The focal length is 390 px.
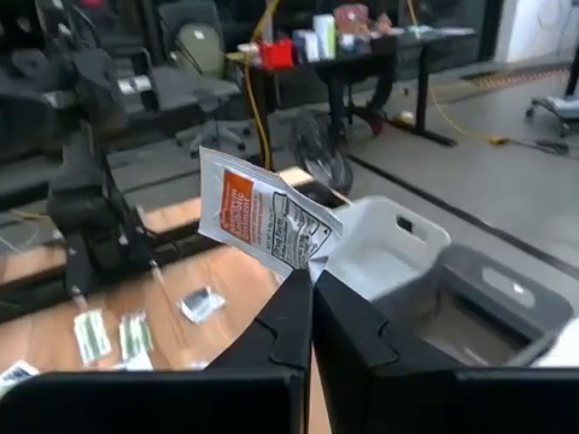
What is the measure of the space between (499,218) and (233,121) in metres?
2.29

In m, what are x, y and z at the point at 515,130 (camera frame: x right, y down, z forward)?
(1.802, -0.687, 3.142)

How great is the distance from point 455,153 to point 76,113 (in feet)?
9.81

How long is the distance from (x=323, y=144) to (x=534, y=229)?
1.19 m

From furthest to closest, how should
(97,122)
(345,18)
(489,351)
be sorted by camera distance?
1. (345,18)
2. (489,351)
3. (97,122)

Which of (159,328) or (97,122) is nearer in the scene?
(97,122)

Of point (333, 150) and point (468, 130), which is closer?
point (333, 150)

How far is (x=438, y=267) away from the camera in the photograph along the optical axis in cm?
45.0

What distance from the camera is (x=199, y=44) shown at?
9.710ft

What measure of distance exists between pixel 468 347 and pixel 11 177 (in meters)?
0.86

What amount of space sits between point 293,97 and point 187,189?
59.12 inches

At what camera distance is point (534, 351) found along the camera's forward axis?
1.050 ft

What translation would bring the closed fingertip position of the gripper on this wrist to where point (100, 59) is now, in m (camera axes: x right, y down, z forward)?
(-0.150, -0.137, 0.179)

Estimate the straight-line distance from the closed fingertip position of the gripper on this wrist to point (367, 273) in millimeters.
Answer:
435

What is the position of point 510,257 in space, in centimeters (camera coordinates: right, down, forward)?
(104.6, 19.1, 186.5)

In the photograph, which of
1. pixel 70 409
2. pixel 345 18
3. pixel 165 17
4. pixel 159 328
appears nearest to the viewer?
pixel 70 409

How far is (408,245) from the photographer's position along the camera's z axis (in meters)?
0.53

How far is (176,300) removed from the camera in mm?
516

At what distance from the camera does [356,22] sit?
2.56 meters

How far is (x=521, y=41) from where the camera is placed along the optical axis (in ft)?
14.80

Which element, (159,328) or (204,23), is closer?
(159,328)

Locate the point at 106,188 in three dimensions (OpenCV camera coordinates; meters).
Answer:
(-0.238, -0.037, 0.499)

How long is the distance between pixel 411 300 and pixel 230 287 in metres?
0.23

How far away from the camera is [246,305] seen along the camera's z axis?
1.640ft

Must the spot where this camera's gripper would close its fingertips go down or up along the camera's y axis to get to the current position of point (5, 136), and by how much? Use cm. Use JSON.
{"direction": "up", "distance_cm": 7.1}

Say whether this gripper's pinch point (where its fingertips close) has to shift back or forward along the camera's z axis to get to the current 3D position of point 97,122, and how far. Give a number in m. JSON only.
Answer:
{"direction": "forward", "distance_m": 0.164}

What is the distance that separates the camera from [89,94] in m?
0.27
